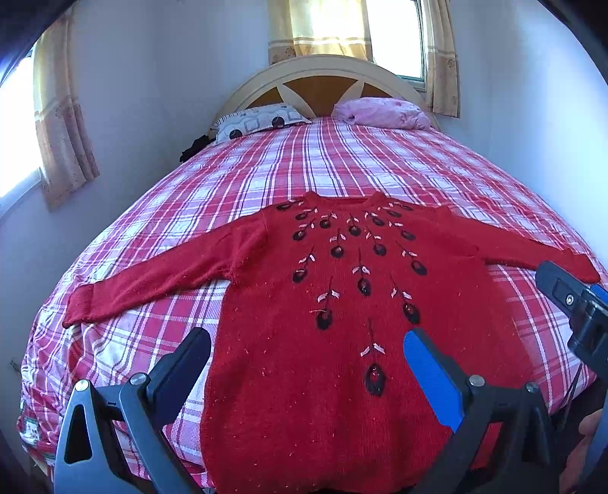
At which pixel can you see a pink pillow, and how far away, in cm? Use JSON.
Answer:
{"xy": [383, 111], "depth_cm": 113.0}

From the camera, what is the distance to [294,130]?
46.57 inches

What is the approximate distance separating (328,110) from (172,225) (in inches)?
62.78

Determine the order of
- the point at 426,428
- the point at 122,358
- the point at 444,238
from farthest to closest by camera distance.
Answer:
the point at 444,238 → the point at 122,358 → the point at 426,428

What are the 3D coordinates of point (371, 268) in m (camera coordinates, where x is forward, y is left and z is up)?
(0.303, -0.088, -0.009)

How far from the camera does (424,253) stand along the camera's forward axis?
311 mm

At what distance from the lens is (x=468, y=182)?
1.718 feet

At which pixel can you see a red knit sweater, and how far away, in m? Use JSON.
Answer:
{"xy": [341, 342], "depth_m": 0.225}

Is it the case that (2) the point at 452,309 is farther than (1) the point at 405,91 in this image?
No

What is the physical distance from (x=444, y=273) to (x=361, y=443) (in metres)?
0.232

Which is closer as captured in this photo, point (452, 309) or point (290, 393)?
point (290, 393)

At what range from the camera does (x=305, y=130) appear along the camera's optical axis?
1.135 metres

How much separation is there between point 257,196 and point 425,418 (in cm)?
51.4

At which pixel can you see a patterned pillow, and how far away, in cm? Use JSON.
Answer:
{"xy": [258, 119], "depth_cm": 126.2}

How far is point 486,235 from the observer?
0.326 m

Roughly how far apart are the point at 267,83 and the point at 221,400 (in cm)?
199.8

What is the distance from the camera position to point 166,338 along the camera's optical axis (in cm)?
23.9

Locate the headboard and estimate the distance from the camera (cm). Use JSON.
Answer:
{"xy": [322, 79], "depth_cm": 135.3}

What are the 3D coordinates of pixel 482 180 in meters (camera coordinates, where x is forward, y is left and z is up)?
(0.542, -0.554, 0.254)

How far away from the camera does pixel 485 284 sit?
241 mm

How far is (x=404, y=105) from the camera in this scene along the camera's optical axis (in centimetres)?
116.1
